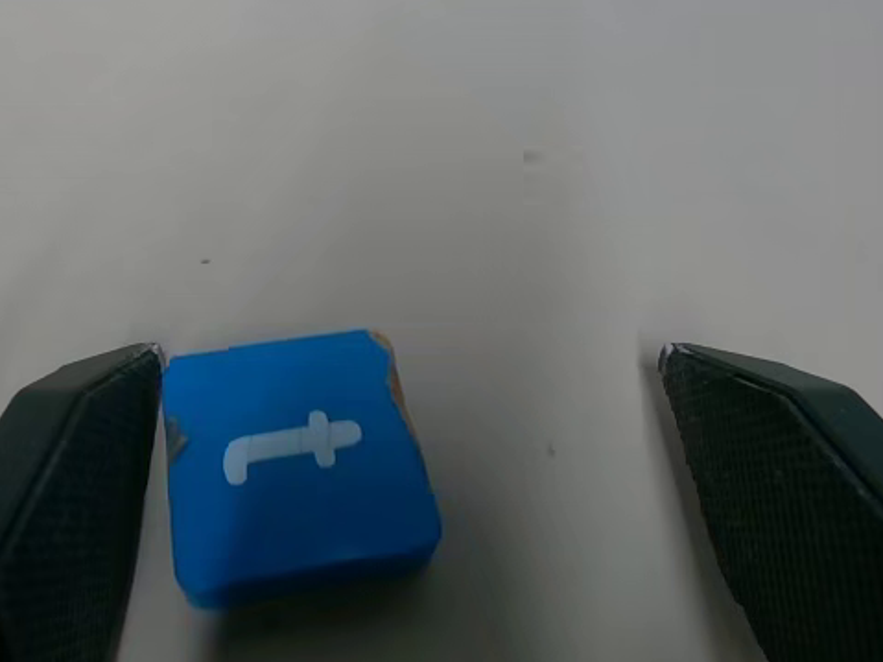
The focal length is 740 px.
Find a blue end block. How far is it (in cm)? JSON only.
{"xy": [299, 478], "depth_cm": 8.4}
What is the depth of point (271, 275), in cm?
11.8
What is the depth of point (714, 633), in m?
0.084
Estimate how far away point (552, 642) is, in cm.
8.4
